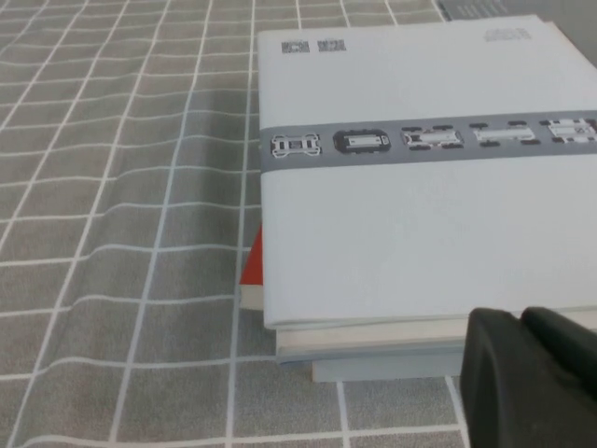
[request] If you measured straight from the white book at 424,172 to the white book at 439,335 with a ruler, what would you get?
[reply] 9.7 cm
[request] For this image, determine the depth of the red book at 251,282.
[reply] 25.9 cm
